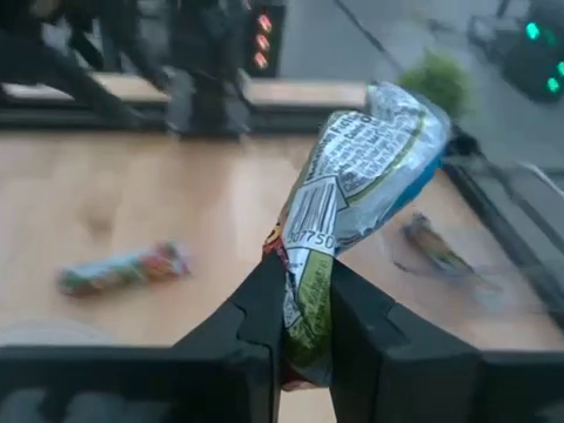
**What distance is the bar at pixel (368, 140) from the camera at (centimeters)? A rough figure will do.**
Approx. 12 cm.

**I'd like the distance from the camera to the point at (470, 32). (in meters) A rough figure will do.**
Approx. 3.75 m.

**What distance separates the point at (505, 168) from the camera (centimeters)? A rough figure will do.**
Approx. 59 cm.

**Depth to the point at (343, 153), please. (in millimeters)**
Approx. 115 mm.

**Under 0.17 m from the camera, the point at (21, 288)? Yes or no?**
No.

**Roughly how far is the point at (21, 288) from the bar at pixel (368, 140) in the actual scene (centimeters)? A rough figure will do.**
Approx. 38 cm.

